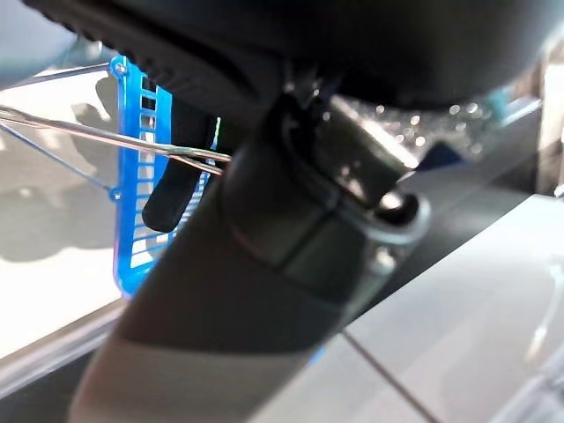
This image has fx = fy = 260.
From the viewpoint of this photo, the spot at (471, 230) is 0.768 meters away.
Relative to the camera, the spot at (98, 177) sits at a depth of 0.460 meters.
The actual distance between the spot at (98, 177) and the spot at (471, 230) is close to 0.929 meters.
